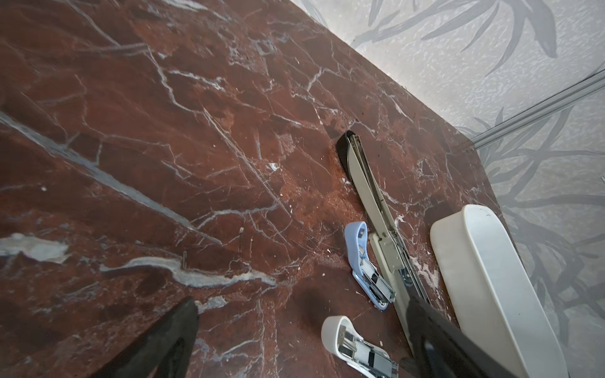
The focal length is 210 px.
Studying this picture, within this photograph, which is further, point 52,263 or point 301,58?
point 301,58

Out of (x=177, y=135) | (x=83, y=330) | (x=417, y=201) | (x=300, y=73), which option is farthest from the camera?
(x=417, y=201)

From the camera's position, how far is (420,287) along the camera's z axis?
26.1cm

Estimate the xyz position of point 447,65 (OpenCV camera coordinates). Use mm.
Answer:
(386, -303, 561)

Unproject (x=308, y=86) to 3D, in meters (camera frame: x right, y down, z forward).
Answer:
(0.012, -0.153, 0.340)

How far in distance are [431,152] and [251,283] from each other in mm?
503

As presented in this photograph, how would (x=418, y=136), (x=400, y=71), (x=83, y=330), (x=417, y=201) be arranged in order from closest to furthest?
(x=83, y=330) → (x=417, y=201) → (x=418, y=136) → (x=400, y=71)

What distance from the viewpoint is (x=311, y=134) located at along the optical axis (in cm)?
30.1

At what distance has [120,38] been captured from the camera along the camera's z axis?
0.20m

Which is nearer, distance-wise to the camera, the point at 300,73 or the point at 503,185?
the point at 300,73

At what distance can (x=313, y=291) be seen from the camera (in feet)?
0.70

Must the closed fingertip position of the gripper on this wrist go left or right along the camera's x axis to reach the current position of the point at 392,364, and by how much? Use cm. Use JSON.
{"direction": "right", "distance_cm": 8.8}

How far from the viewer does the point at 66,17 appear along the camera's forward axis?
0.604ft

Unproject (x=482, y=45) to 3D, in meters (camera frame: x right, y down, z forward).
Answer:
(0.445, -0.327, 0.522)

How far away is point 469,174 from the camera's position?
598 mm

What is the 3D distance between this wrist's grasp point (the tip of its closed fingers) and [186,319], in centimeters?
4.7

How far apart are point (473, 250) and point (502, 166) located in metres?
0.63

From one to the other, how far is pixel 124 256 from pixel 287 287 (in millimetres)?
129

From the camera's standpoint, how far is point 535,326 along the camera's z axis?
0.34 meters

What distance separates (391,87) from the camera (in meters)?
0.52

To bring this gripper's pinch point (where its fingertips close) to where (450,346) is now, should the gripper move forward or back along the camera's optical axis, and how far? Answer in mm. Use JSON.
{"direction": "back", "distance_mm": 27}

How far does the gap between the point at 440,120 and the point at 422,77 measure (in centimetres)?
13.6

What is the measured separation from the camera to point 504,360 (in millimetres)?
266

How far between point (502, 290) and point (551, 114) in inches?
23.98

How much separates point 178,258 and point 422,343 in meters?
0.16

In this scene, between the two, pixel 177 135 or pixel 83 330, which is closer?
pixel 83 330

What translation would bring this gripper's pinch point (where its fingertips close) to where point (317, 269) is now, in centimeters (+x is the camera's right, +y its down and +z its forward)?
(1.8, 3.0, 13.1)
